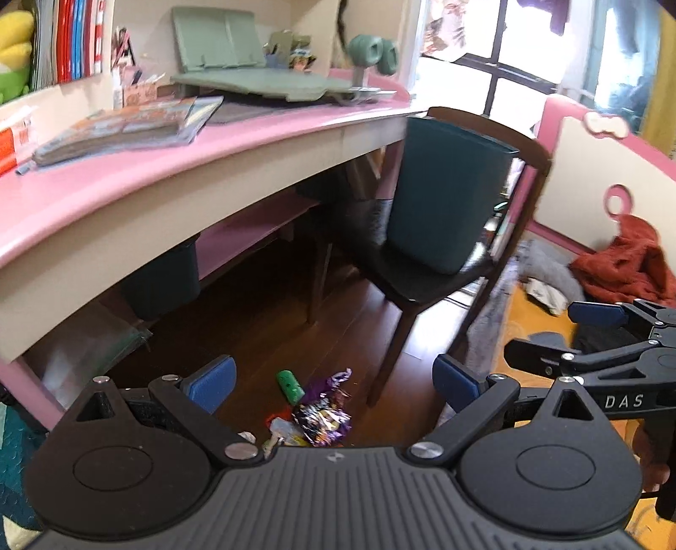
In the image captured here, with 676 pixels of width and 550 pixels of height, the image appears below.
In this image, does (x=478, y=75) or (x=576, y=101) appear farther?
(x=478, y=75)

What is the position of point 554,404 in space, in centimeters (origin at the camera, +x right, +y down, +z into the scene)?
(6.2, 3.5, 6.9)

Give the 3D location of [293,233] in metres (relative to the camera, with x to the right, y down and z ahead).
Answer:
(-0.202, -0.220, 1.472)

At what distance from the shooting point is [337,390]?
2.865ft

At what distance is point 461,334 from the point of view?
3.184 feet

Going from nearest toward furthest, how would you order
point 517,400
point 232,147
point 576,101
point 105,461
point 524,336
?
point 105,461
point 517,400
point 232,147
point 524,336
point 576,101

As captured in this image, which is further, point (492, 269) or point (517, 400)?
point (492, 269)

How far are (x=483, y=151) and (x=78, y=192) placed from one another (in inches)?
22.59

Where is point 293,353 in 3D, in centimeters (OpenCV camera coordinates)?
(-13.8, 23.4, 99.3)

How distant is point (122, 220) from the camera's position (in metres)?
0.228

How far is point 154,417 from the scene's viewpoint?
0.079 meters

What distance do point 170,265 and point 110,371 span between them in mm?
509

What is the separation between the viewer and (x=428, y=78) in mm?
2066

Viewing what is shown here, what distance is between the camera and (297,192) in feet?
4.545

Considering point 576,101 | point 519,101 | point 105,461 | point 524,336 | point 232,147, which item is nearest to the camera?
point 105,461

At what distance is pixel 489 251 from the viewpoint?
81.8 cm

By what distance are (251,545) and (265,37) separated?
1165 mm

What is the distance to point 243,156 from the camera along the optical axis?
328 millimetres

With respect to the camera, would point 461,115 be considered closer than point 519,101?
Yes

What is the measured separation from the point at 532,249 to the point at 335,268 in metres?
0.824

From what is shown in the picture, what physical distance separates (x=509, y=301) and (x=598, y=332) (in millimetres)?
253

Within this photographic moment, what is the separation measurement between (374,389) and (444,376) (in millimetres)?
750

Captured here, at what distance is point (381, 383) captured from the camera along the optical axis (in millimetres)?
807
